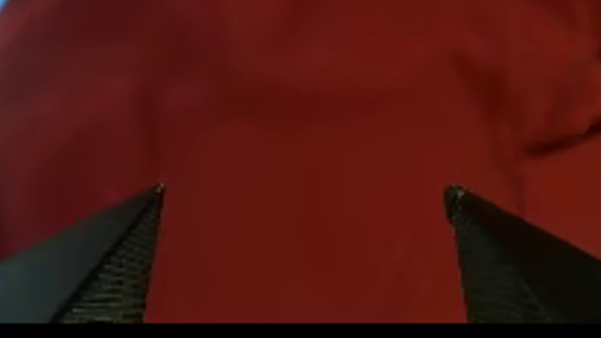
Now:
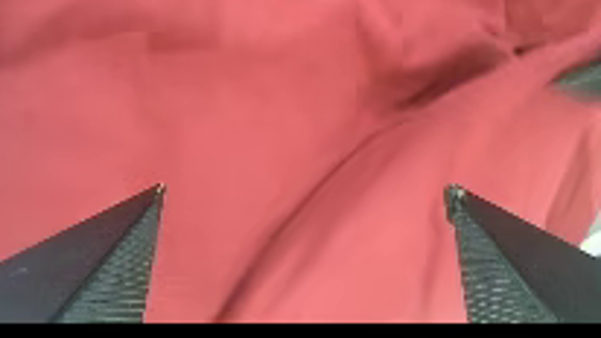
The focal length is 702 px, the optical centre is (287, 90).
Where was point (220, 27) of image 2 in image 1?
[335, 79]
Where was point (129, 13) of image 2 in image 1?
[260, 81]
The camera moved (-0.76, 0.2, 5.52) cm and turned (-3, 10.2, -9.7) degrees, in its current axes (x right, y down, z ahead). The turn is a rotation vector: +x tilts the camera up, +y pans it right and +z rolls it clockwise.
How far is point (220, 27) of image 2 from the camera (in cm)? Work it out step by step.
Same point in image 1: (335, 79)
Lens distortion: small
Corrected for the turn = (335, 79) rotated by (3, -10.2, 9.7) degrees = (214, 40)
Shift in y = 40 - 27 = 13 px
Pixels from centre = 40 - 90 = -50 px
Depth = (focal length * move down - pixels from centre * move ahead) / shift = (702 * 0.2 - (-50) * 5.52) / 13 = (140.4 - (-276)) / 13 = 416.4 / 13 = 32.0 cm
